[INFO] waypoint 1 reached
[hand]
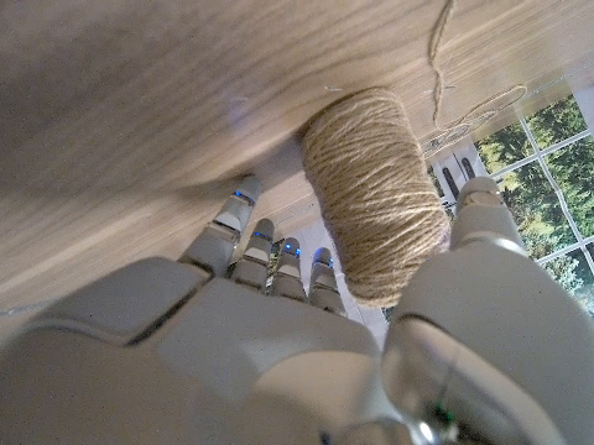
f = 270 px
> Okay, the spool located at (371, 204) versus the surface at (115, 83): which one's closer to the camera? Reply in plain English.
Between the spool located at (371, 204) and the surface at (115, 83), the one that comes first in depth is the surface at (115, 83).
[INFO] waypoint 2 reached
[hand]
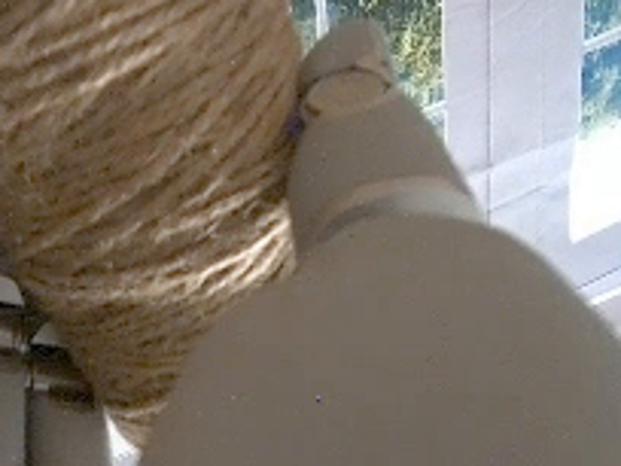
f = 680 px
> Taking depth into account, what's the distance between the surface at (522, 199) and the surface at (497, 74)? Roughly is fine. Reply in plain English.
The distance separating the surface at (522, 199) and the surface at (497, 74) is roughly 5 inches.
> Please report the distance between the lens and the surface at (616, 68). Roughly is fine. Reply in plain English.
The distance between the camera and the surface at (616, 68) comes out to 34 inches.
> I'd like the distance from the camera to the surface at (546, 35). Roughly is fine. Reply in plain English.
The surface at (546, 35) has a depth from the camera of 31 inches.
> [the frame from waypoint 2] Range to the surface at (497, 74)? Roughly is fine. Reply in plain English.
The depth of the surface at (497, 74) is 31 inches.
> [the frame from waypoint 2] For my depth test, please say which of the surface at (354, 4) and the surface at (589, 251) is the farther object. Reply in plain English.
Seen from the camera, of the surface at (354, 4) and the surface at (589, 251) the further one is the surface at (589, 251).
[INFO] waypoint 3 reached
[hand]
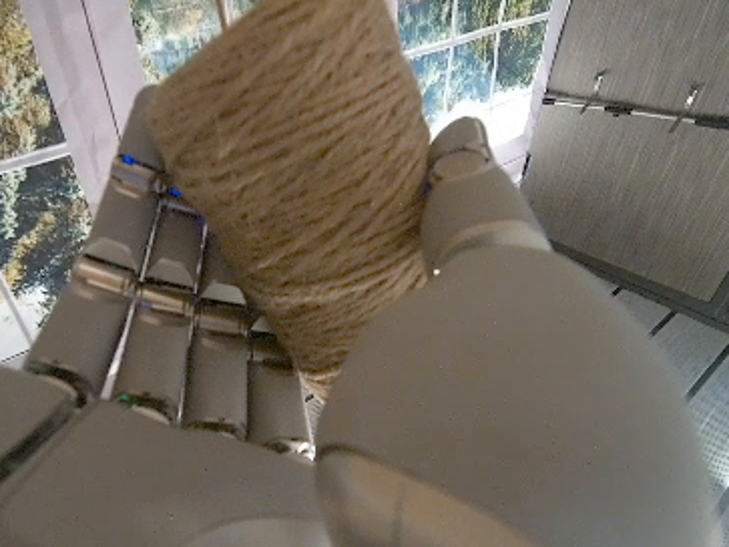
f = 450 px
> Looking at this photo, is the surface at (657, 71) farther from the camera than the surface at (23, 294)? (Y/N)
Y
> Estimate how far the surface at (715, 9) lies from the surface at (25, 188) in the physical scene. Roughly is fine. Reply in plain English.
The surface at (25, 188) and the surface at (715, 9) are 79 inches apart.
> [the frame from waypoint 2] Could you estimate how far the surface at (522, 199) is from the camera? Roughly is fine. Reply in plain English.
In camera coordinates, the surface at (522, 199) has a depth of 33 inches.
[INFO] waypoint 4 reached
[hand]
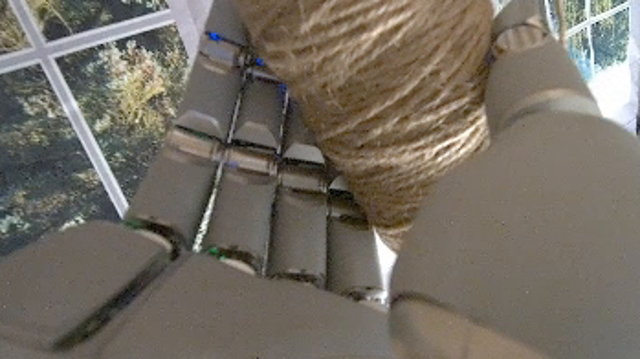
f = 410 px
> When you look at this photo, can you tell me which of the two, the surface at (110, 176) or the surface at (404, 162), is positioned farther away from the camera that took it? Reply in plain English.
Of the surface at (110, 176) and the surface at (404, 162), the one with the larger depth is the surface at (110, 176).
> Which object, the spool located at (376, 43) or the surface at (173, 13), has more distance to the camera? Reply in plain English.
Between the spool located at (376, 43) and the surface at (173, 13), the one lying at greater depth is the surface at (173, 13).
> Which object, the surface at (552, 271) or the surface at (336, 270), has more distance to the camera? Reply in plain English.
When the surface at (552, 271) and the surface at (336, 270) are compared by camera distance, the farther is the surface at (336, 270).
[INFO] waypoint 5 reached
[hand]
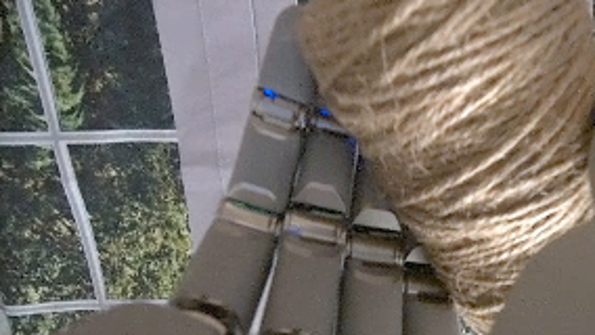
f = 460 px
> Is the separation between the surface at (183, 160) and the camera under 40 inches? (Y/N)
Y
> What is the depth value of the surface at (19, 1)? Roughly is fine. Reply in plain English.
Looking through the camera, the surface at (19, 1) is about 25 inches away.
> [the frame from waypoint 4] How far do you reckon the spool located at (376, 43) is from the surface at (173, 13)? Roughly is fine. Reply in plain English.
The distance from the spool located at (376, 43) to the surface at (173, 13) is 16 inches.
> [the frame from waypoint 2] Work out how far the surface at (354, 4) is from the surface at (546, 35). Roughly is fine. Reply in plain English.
Measured point to point, the surface at (354, 4) and the surface at (546, 35) are 9 inches apart.
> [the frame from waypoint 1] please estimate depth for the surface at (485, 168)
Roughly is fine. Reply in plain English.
The estimated depth of the surface at (485, 168) from the camera is 23 inches.
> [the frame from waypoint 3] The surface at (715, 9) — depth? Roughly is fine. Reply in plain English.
The estimated depth of the surface at (715, 9) from the camera is 67 inches.
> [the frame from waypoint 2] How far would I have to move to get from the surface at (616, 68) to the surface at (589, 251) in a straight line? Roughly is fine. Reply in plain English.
The real-world distance between the surface at (616, 68) and the surface at (589, 251) is approximately 7 inches.
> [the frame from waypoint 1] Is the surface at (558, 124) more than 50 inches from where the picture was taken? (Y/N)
N
